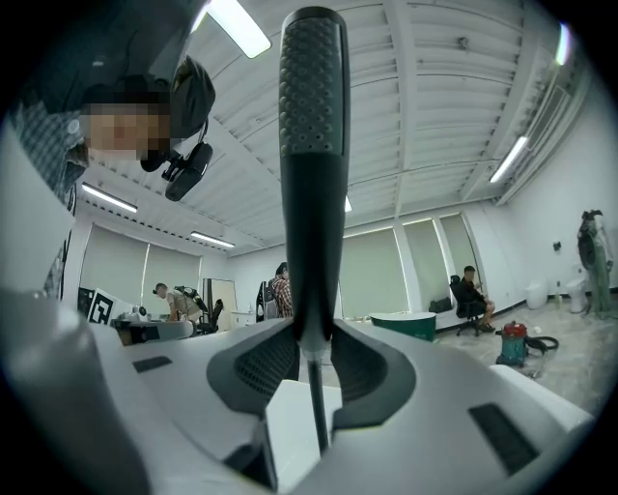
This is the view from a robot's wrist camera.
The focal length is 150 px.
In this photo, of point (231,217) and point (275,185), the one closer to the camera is point (275,185).
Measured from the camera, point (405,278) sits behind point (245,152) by 4.7 feet.
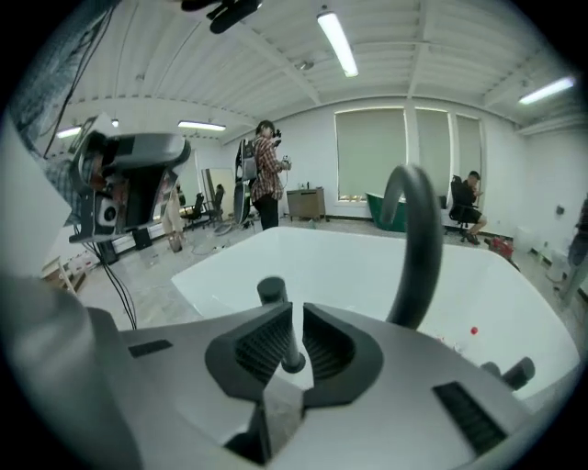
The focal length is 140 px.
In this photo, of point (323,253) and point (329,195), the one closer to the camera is point (323,253).
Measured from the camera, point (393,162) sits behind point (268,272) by 5.5 feet.
